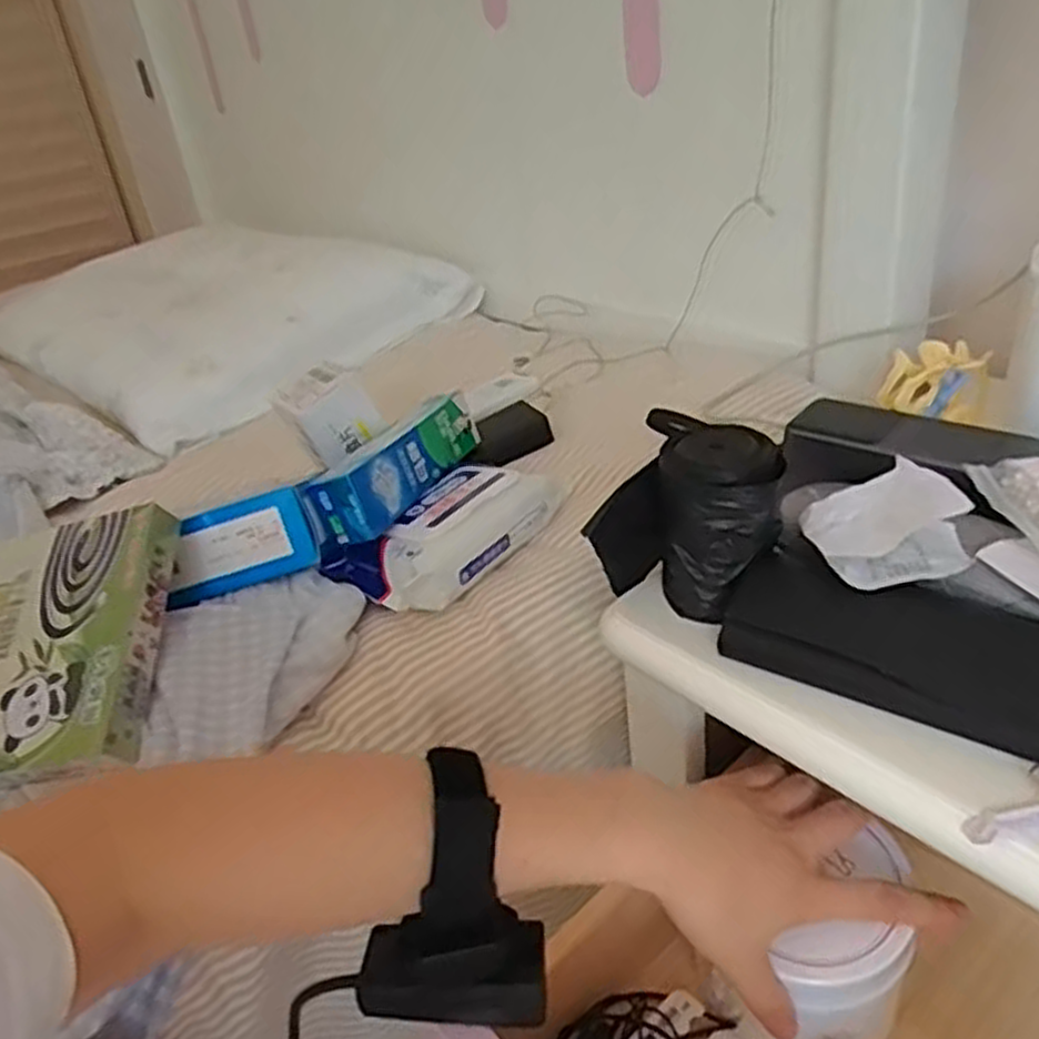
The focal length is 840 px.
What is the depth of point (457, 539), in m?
0.542
